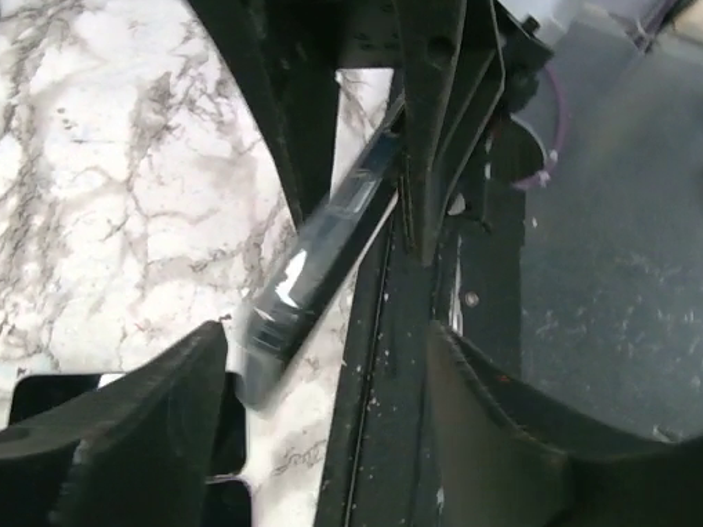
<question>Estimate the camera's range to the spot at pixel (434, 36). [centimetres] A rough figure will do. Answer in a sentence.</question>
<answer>The distance between the camera and the spot at pixel (434, 36) comes out to 15 cm.</answer>
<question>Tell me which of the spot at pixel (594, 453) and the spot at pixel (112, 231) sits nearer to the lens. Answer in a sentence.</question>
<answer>Measured from the camera, the closer of the spot at pixel (594, 453) and the spot at pixel (112, 231) is the spot at pixel (594, 453).</answer>
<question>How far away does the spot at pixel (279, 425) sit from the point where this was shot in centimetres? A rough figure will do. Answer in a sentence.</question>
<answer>The spot at pixel (279, 425) appears at a camera distance of 38 cm.</answer>
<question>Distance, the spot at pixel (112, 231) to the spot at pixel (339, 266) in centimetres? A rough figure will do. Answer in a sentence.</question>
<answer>Taking depth into account, the spot at pixel (112, 231) and the spot at pixel (339, 266) are 32 cm apart.</answer>
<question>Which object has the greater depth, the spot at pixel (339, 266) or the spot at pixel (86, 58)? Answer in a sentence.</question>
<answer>Of the spot at pixel (339, 266) and the spot at pixel (86, 58), the one farther from the camera is the spot at pixel (86, 58).</answer>
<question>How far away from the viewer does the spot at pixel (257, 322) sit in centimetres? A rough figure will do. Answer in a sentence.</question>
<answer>From the viewpoint of this photo, the spot at pixel (257, 322) is 14 cm away.</answer>
